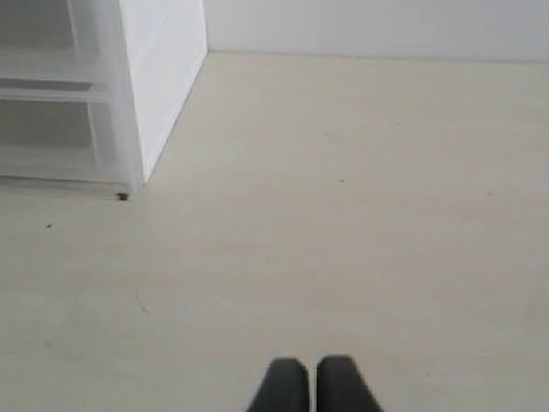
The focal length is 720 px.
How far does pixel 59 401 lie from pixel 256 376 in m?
0.092

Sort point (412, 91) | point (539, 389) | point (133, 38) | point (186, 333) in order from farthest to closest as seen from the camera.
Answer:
point (412, 91)
point (133, 38)
point (186, 333)
point (539, 389)

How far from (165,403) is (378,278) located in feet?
0.460

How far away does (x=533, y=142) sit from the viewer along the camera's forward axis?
536mm

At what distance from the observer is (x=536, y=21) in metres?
0.629

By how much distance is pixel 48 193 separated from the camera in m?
0.489

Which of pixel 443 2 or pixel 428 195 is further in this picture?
pixel 443 2

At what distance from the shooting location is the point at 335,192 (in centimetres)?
48.4

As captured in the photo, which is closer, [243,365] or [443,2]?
[243,365]

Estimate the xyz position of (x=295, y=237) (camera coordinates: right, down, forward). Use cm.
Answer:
(1.3, 1.9, 44.3)

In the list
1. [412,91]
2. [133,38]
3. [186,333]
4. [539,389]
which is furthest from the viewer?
[412,91]

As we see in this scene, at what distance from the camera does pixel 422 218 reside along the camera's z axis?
457mm

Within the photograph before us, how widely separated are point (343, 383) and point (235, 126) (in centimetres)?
47.0

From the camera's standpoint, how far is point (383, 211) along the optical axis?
1.527 ft

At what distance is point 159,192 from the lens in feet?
1.602

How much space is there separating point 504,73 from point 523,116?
81 millimetres

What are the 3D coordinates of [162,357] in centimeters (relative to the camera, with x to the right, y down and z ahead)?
(-5.6, 7.6, 36.3)

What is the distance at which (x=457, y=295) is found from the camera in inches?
15.56

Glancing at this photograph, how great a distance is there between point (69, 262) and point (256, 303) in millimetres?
116

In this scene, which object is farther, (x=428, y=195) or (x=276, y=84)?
(x=276, y=84)

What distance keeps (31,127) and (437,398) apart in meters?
0.308

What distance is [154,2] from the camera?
0.493 meters

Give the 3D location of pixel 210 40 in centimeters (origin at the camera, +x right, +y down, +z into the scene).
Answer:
(-5.9, -15.4, 67.8)
